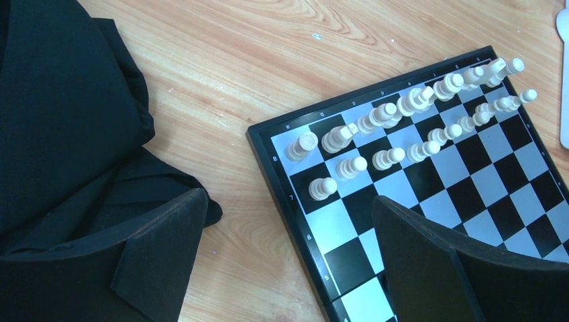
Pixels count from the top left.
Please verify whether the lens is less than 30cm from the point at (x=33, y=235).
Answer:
Yep
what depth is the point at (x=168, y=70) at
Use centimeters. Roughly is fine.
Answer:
23cm
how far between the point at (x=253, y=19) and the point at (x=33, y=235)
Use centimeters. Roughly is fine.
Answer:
22cm
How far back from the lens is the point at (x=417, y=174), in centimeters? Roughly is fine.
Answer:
25cm
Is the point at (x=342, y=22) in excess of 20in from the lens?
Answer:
Nope
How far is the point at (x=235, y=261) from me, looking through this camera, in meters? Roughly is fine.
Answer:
0.21m
